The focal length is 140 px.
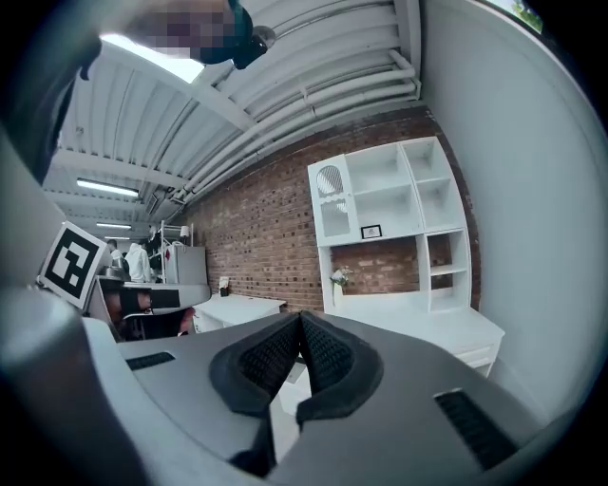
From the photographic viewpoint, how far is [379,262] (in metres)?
1.046

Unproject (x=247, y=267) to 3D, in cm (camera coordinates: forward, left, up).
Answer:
(166.5, 67.8, -34.3)

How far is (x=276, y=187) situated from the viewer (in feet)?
5.001

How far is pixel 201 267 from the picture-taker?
1960 mm

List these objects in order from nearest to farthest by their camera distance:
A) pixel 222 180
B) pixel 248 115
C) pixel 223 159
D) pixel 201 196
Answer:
1. pixel 248 115
2. pixel 223 159
3. pixel 222 180
4. pixel 201 196

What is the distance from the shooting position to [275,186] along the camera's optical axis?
5.015 ft

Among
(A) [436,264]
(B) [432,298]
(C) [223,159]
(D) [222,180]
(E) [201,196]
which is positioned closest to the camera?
(B) [432,298]

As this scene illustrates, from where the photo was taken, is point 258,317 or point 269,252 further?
point 269,252

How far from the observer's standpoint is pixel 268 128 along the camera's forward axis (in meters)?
1.242

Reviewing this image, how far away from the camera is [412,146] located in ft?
2.423

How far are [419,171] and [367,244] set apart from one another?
71.3 centimetres

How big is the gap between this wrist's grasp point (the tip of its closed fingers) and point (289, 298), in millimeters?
1407

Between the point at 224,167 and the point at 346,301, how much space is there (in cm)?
205.5

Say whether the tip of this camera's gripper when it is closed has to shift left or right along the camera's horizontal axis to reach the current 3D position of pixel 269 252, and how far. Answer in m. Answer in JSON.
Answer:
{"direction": "left", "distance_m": 0.361}

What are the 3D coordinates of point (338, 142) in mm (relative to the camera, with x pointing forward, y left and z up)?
(1231, -343, 938)

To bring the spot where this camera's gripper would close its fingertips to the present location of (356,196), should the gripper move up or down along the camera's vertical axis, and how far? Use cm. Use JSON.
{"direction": "up", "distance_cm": 33.8}

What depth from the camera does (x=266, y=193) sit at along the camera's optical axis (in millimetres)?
1583

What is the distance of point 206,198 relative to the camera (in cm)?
221.2

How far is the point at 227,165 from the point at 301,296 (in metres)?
1.801

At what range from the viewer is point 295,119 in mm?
1126

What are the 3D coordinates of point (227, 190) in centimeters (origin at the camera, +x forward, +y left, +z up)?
(193.3, 112.4, 72.3)

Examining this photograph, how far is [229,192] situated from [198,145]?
0.818 meters

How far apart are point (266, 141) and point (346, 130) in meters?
0.835

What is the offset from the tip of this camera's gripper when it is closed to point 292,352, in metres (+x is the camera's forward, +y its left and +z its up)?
(-0.020, 0.001, -0.028)

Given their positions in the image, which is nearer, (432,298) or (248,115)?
(432,298)

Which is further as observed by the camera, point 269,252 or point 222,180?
point 222,180

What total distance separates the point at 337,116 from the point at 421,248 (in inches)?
52.42
